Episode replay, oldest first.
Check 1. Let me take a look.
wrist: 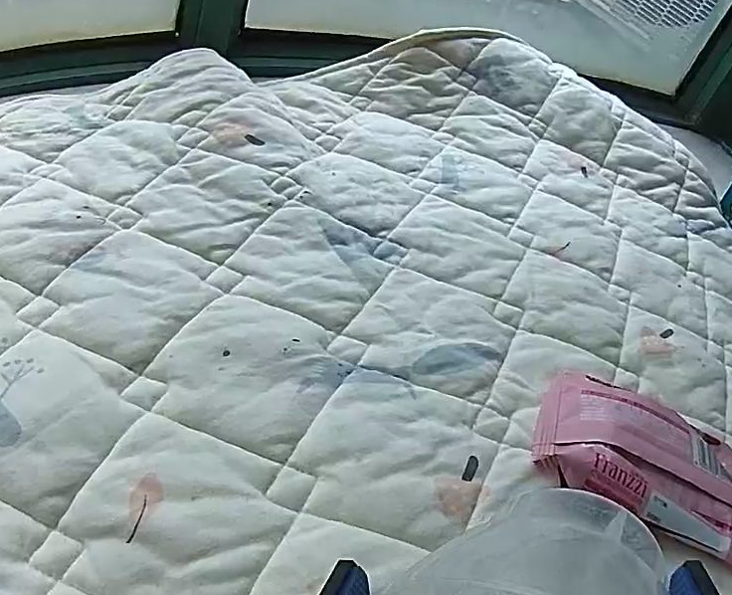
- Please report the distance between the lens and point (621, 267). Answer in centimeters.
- Approx. 39.5 cm.
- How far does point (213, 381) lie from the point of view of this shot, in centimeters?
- Approx. 25.7 cm.
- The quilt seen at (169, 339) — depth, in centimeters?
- Approx. 26.9 cm.
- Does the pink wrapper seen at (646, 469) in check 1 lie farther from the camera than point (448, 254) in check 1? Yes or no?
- No.
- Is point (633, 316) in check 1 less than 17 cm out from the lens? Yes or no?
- No.
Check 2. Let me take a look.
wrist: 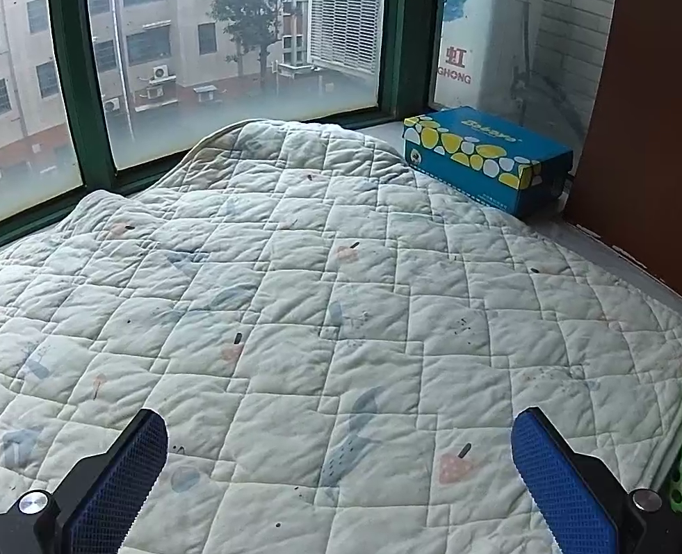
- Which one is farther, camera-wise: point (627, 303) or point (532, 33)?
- Point (532, 33).
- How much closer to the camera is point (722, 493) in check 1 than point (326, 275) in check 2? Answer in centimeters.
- 20.8 cm.
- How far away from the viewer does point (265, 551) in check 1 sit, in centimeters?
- Approx. 20.6 cm.
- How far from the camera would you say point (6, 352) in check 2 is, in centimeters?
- Approx. 34.2 cm.
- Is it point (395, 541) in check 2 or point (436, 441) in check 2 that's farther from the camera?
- Point (436, 441) in check 2.
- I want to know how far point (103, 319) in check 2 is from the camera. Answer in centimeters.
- Approx. 38.9 cm.
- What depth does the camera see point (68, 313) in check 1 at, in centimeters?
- Approx. 26.7 cm.
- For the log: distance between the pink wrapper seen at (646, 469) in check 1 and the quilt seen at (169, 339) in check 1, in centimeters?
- Approx. 22.1 cm.
